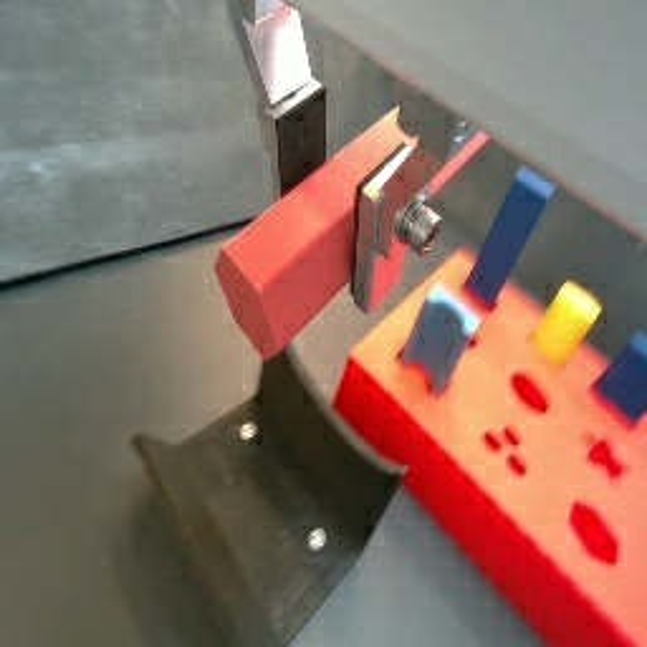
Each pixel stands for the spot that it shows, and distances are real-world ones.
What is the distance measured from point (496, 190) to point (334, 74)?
26.7cm

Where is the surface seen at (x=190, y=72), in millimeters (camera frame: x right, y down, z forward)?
(-137, -207, 429)

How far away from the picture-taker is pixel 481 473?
272 millimetres

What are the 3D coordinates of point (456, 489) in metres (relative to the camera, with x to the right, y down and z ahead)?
(0.100, 0.089, 0.280)

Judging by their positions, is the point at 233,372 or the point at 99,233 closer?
the point at 233,372

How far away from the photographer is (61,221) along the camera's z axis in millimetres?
339

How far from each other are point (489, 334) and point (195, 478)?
11.00 inches

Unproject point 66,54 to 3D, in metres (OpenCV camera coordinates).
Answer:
(-0.226, -0.183, 0.353)

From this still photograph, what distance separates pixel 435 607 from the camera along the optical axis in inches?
10.31

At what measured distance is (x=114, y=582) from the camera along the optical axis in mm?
221

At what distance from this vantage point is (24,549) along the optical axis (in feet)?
0.715

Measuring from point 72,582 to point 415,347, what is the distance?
25.0 centimetres

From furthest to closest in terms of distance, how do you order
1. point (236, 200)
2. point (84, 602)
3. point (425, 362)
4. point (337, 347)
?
point (236, 200) > point (337, 347) > point (425, 362) > point (84, 602)

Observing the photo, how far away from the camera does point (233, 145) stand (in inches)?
17.95

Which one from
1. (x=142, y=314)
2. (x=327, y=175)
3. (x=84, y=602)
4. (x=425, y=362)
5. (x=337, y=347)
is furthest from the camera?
(x=337, y=347)

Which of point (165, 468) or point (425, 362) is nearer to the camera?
point (165, 468)

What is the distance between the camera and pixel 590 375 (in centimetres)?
38.4

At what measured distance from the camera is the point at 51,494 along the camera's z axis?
23.8cm

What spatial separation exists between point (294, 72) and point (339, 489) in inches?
7.74

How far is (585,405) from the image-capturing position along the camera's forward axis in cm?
35.3

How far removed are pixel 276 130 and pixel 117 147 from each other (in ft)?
0.983

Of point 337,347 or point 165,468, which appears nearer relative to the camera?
point 165,468
